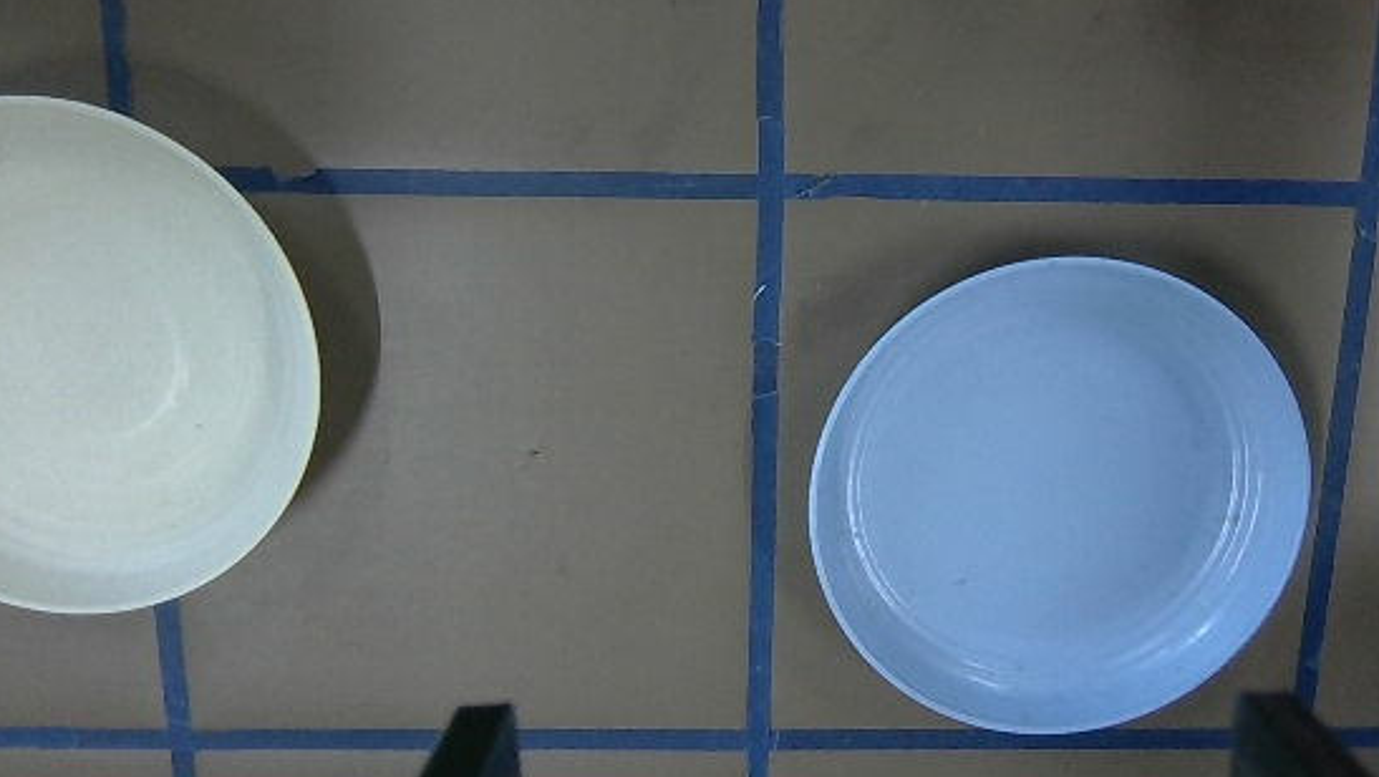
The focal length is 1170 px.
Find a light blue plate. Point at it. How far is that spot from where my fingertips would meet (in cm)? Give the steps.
Where the fingertips would meet: pixel (867, 725), depth: about 16.0 cm
Light blue plate: pixel (1060, 485), depth: about 48.5 cm
Ahead = object depth - fingertip depth = 48.5 - 16.0 = 32.5 cm
Right of the fingertips: about 10.3 cm
Down from the fingertips: about 1.8 cm
Total distance = sqrt(ahead^2 + right^2 + down^2) = sqrt(32.5^2 + 10.3^2 + 1.8^2) = 34.1 cm
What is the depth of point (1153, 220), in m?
0.47
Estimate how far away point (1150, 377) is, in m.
0.47
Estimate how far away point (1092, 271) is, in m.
0.45
